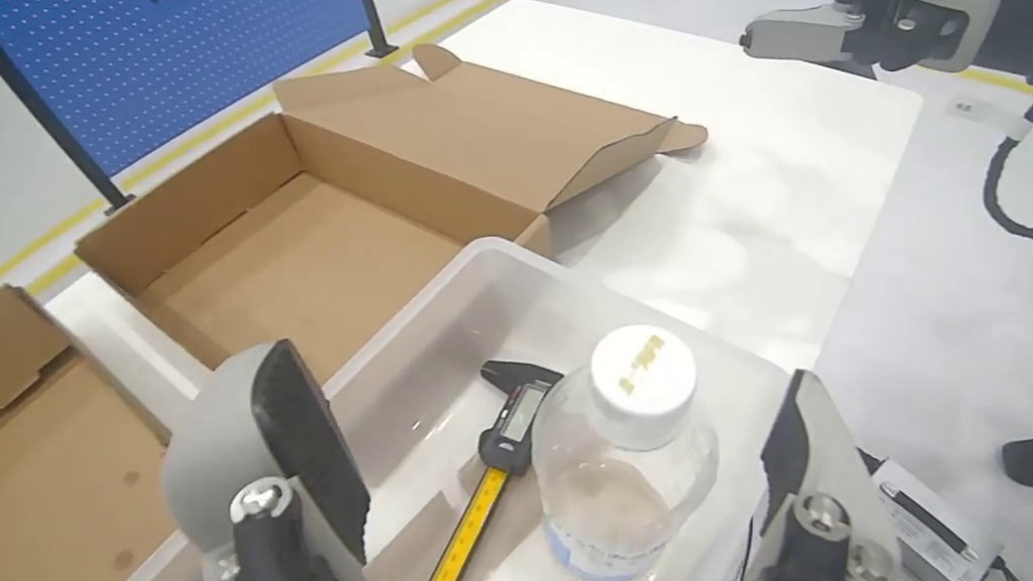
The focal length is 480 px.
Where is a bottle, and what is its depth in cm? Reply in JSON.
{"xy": [621, 438], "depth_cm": 13.6}
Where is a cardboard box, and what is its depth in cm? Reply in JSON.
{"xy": [308, 228], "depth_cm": 45.2}
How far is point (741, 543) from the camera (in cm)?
19.0
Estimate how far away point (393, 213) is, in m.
0.46
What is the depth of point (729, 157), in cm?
47.8
